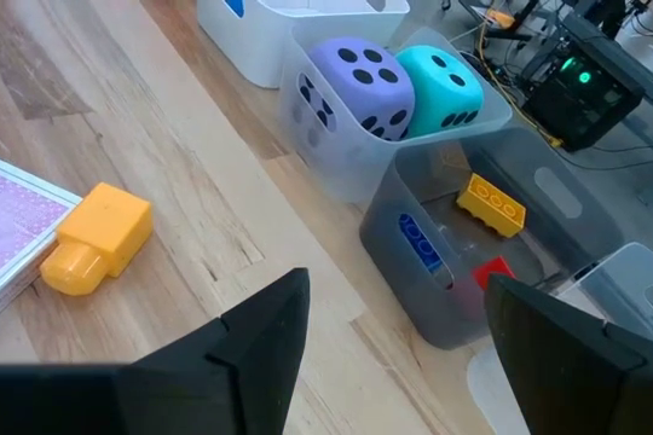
Question: If a robot mixed up left and right and fetched what it thought was the left one of the purple die seen at column 365, row 74 and the yellow brick seen at column 484, row 199 in this image, which would it bring, the yellow brick seen at column 484, row 199 or the purple die seen at column 365, row 74?
Answer: the yellow brick

Question: If I tell you to grab whichever is farther left in the image, which do you take, the purple die seen at column 365, row 74 or the yellow brick seen at column 484, row 199?
Answer: the purple die

